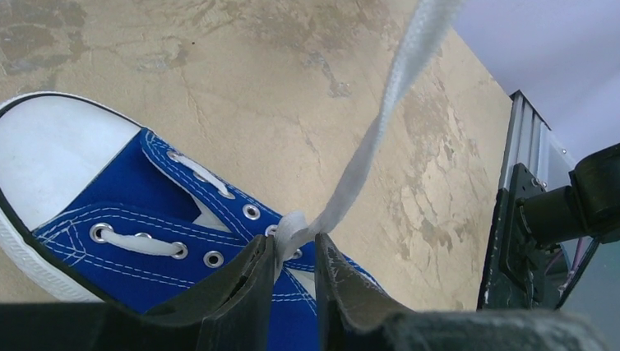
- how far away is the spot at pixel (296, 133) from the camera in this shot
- 300 mm
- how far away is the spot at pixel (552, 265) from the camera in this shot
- 438 mm
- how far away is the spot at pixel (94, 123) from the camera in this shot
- 169 mm
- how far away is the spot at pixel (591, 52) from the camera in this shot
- 552 mm
